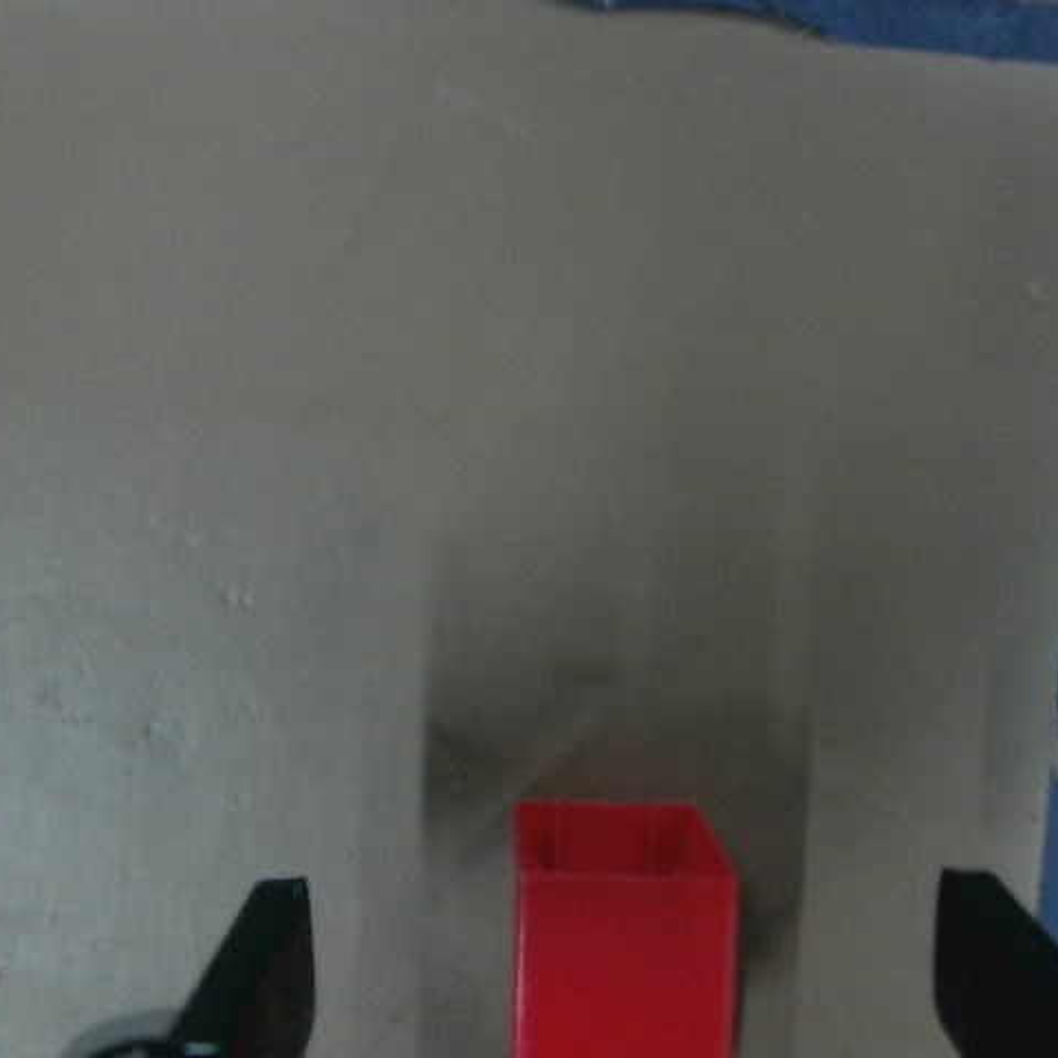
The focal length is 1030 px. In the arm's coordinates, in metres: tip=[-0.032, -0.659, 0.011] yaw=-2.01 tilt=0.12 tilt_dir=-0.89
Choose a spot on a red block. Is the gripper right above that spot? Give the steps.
Red block: pixel (629, 891)
Spot straight below the gripper: (617, 897)
Error right in the picture ≈ 0.000 m
Error up in the picture ≈ 0.008 m
Picture right, in the arm's axes = (cos(yaw), sin(yaw)) = (cos(-2.01), sin(-2.01)) = (-0.425, -0.905)
Picture up, in the arm's axes = (-sin(yaw), cos(yaw)) = (0.905, -0.425)
Move = error right × picture right + error up × picture up = 0.000 × (-0.425, -0.905) + 0.008 × (0.905, -0.425) = (0.007, -0.003) m
Target = tip + move = (-0.032, -0.659) + (0.007, -0.003) = (-0.025, -0.662) m
Distance to move = √(0.007² + (-0.003)²) = 0.008 m
Lined up (within 0.02 m)? 0.008 < 0.02, so yes
